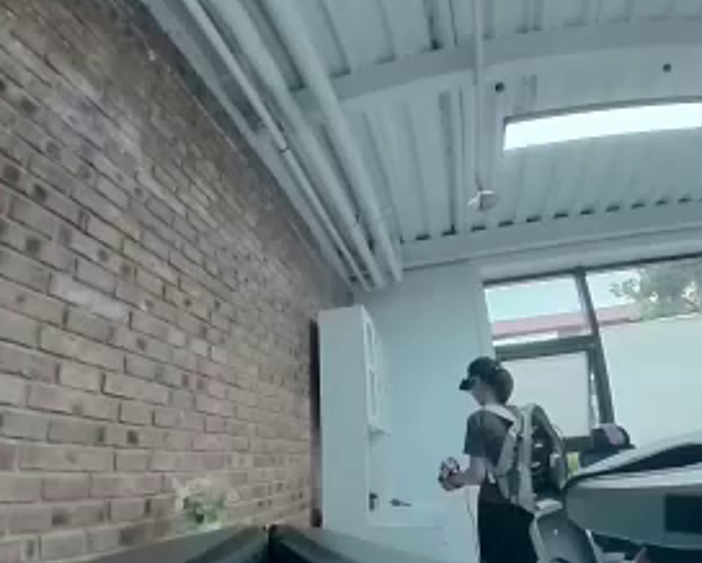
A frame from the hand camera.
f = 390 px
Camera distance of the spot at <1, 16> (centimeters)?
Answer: Approximately 59.6 cm.
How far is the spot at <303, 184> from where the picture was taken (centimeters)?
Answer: Approximately 225.9 cm.
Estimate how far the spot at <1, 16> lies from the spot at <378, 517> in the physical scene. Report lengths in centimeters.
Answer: Approximately 259.4 cm.
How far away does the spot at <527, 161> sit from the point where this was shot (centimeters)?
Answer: Approximately 298.0 cm.
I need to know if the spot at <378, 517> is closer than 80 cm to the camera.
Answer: No.
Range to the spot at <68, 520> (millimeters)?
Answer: Approximately 574 mm.
